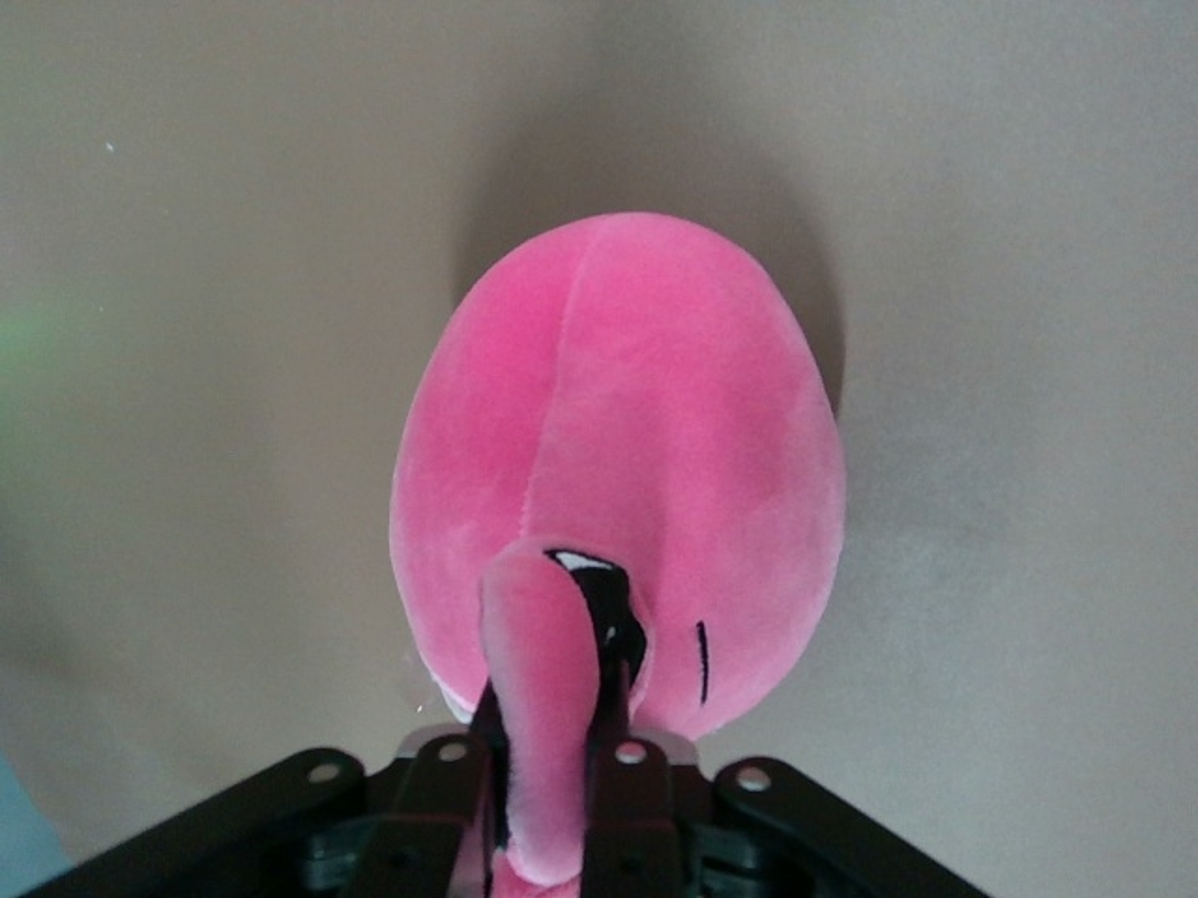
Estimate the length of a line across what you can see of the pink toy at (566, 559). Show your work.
Actual size ≈ 13.9 cm
Edge pixels: (406, 610), (844, 473)
Apparent size = √((844 − 406)² + (610 − 473)²) = 459 px
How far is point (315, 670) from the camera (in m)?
0.47
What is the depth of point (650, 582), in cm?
17.3
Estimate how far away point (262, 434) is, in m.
0.39
